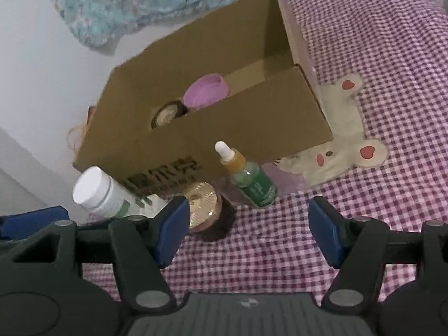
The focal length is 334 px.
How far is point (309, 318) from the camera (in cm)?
5.2
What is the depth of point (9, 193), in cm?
96.2
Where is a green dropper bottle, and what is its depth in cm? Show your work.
Pixel: (250, 178)
Edges: (234, 182), (256, 163)
Span in pixels = √((256 - 234)² + (182 - 163)²) = 29 px
Actual span ≈ 2.7 cm
Distance = focal length × actual span / span in pixels = 334 × 2.7 / 29 = 31.1 cm
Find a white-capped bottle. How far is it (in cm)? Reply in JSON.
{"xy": [106, 195], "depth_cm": 33.4}
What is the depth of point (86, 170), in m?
0.37
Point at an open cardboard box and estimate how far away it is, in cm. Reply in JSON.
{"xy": [253, 133], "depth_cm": 33.5}
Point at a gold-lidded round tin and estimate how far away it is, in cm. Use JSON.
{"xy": [203, 205], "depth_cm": 32.0}
